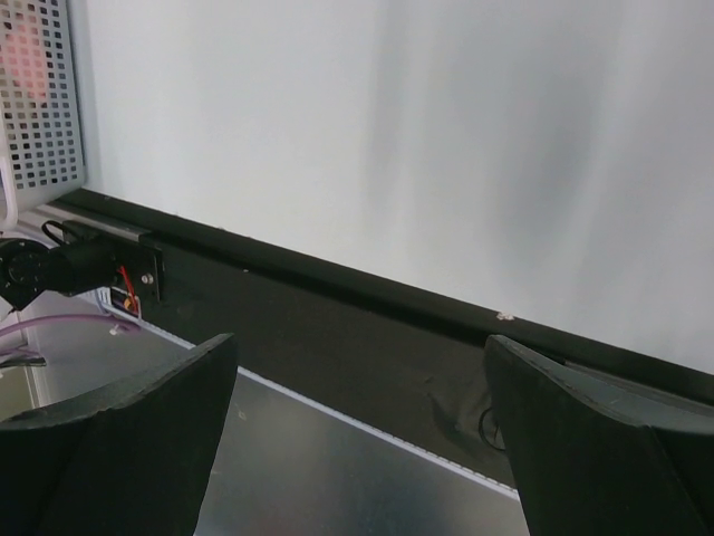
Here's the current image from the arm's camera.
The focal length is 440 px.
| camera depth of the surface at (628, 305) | 11.8 inches |
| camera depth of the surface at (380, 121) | 13.6 inches |
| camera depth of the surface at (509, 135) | 12.0 inches |
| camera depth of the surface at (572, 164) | 11.4 inches |
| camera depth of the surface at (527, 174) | 12.1 inches |
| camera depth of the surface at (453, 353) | 14.3 inches |
